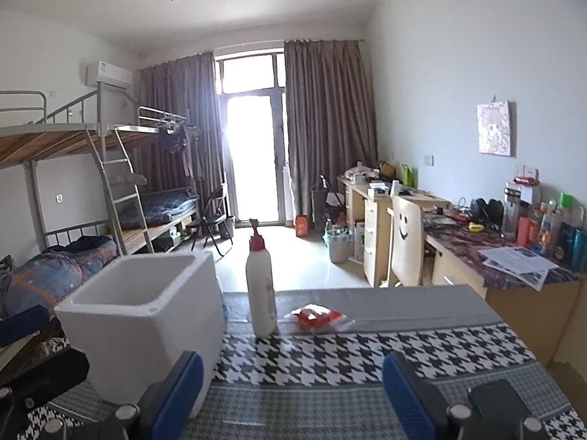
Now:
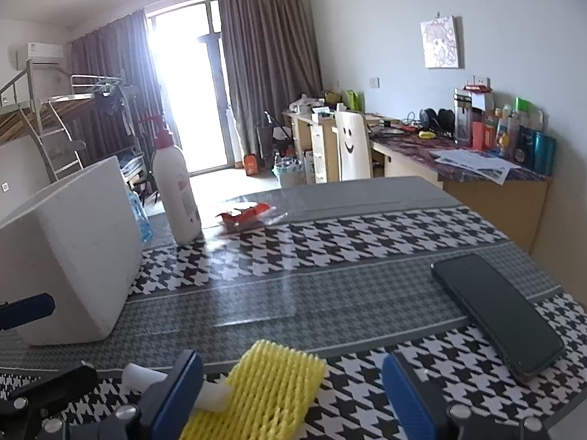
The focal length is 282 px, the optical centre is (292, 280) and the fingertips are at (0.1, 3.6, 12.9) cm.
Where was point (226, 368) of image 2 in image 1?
out of view
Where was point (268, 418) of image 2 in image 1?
out of view
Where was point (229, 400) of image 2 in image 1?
out of view
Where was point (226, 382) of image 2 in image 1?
out of view
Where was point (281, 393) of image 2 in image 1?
out of view
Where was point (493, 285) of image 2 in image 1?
[513, 410]
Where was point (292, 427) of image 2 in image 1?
out of view
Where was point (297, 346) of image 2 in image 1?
out of view
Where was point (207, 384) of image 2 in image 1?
out of view
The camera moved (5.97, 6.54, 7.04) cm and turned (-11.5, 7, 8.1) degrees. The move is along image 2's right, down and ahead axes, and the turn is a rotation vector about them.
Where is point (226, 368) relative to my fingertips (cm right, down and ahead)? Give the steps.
Match in image 1: out of view, so can't triangulate
Estimated depth ≈ 21.6 cm
Right of the camera ≈ -5.4 cm
Down from the camera ≈ 7.1 cm
From the fingertips = (right, down, depth) − fingertips = (-5.4, 7.1, 21.6) − (0.1, 3.6, 12.9) = (-5.5, 3.5, 8.7) cm
Between the fingers? no
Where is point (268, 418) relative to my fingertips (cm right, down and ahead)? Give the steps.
Match in image 1: out of view, so can't triangulate
Estimated depth ≈ 16.6 cm
Right of the camera ≈ -1.6 cm
Down from the camera ≈ 9.0 cm
From the fingertips = (right, down, depth) − fingertips = (-1.6, 9.0, 16.6) − (0.1, 3.6, 12.9) = (-1.7, 5.4, 3.7) cm
Between the fingers? no
